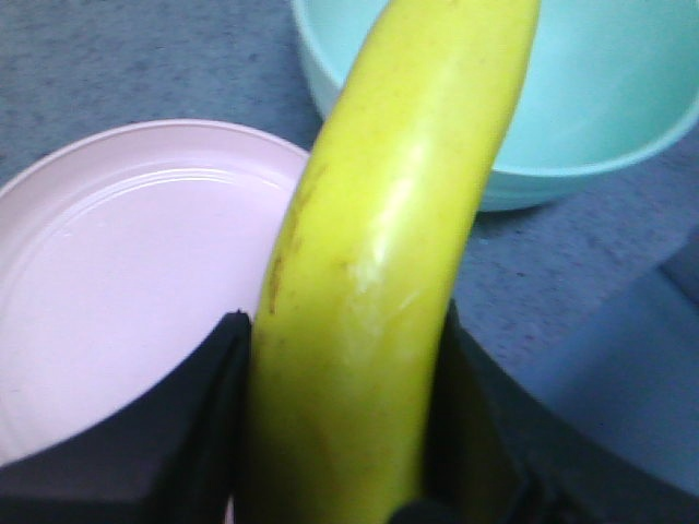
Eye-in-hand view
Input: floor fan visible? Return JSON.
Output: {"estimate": false}
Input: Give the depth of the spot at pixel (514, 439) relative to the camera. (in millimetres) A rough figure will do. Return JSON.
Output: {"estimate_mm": 77}
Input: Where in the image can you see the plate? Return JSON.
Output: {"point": [119, 284]}
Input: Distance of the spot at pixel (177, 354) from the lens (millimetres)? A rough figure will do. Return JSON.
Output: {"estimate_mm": 247}
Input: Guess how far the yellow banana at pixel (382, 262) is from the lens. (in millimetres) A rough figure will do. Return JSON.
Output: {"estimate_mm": 101}
